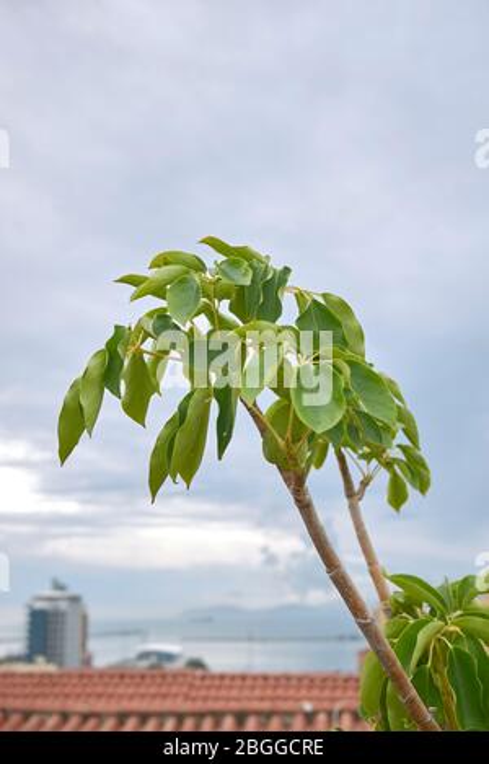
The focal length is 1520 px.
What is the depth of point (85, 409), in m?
2.448
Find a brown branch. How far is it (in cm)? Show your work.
Pixel: (351, 593)
Endpoints: (243, 401), (429, 730)
Span in pixels = sqrt((429 - 243)**2 + (730 - 401)**2) = 378 px
True span ~ 61.7 cm
Distance from the camera = focal length * true span / span in pixels = 1520 * 61.7 / 378 = 248.1 cm
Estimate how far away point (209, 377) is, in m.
2.443
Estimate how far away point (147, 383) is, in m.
2.590
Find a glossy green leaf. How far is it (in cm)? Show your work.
Pixel: (193, 435)
Endpoints: (183, 479), (204, 388)
Span in pixels = sqrt((204 - 183)**2 + (479 - 388)**2) = 93 px
True span ~ 15.2 cm
Distance from the camera = focal length * true span / span in pixels = 1520 * 15.2 / 93 = 248.4 cm
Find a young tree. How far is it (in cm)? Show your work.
Pixel: (259, 368)
Endpoints: (142, 276), (436, 725)
Span in pixels = sqrt((436 - 142)**2 + (725 - 276)**2) = 537 px
True span ~ 87.2 cm
Distance from the camera = focal length * true span / span in pixels = 1520 * 87.2 / 537 = 246.8 cm
